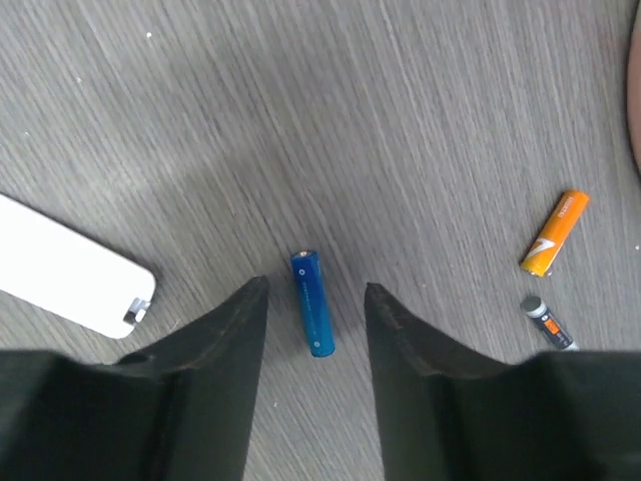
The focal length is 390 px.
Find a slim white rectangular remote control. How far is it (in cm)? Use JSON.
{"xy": [56, 270], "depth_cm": 12.7}
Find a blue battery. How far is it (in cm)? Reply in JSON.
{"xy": [305, 265], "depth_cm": 14.7}
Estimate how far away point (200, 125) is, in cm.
13.3
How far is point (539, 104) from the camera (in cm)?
16.8
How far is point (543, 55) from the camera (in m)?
0.16
